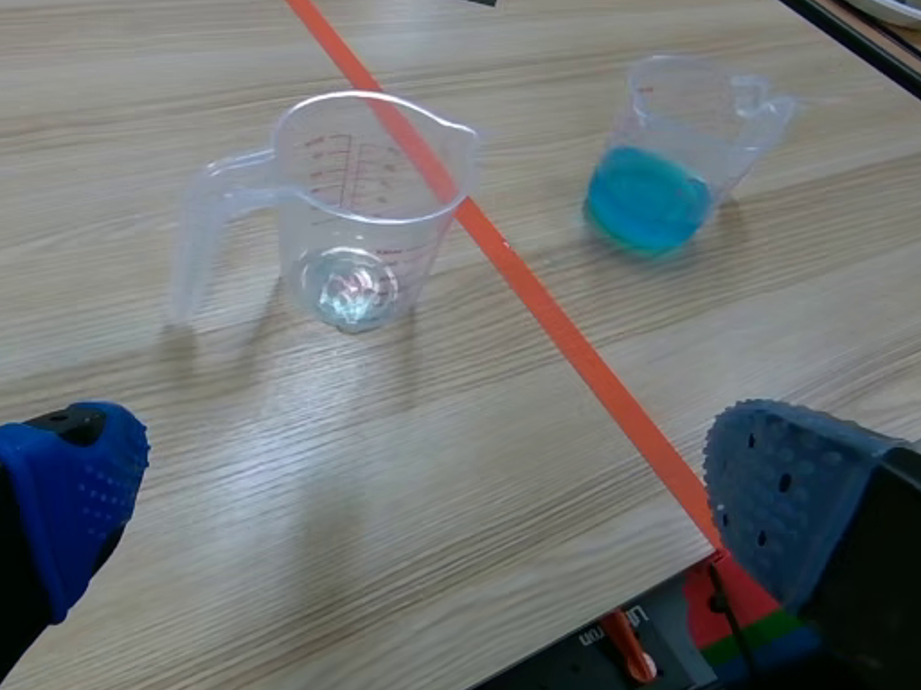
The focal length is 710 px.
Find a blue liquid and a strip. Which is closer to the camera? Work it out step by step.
Blue liquid: pixel (646, 202), depth ≈ 42.6 cm
Strip: pixel (626, 412), depth ≈ 37.3 cm
Compare the depths: 37.3 < 42.6
Closer to the camera: strip
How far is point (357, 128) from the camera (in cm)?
35.2
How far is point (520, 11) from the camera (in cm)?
61.4
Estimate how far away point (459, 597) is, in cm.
29.9
